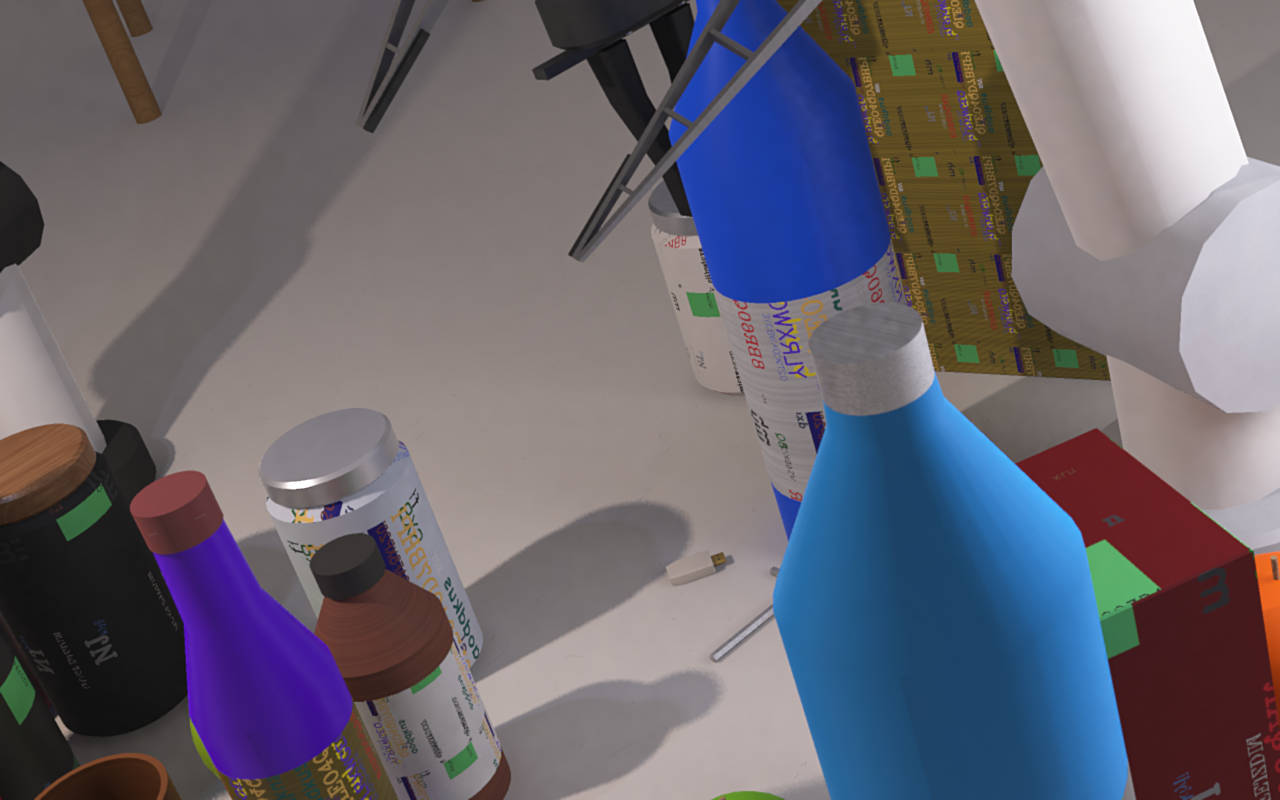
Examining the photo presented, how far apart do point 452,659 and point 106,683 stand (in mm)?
243

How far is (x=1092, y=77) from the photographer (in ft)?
2.35

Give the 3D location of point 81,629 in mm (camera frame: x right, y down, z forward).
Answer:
(-285, 117, 941)

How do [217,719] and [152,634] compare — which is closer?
[217,719]

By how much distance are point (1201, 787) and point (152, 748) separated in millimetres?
564

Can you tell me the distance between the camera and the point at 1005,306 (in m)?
1.01

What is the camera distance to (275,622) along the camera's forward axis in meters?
0.71

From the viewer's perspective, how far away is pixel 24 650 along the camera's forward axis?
3.155ft

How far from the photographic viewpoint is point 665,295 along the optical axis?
4.098 ft

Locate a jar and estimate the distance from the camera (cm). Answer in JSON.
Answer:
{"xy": [85, 587], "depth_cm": 93.4}

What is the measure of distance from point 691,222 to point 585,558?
0.20m

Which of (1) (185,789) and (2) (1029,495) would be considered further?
(1) (185,789)

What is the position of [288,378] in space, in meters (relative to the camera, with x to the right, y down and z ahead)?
(-0.248, -0.015, 1.304)

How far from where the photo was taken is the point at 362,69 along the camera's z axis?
1894 mm

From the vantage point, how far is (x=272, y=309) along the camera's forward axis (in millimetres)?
1420

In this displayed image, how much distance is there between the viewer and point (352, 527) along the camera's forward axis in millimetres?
872

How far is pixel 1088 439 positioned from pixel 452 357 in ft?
2.20
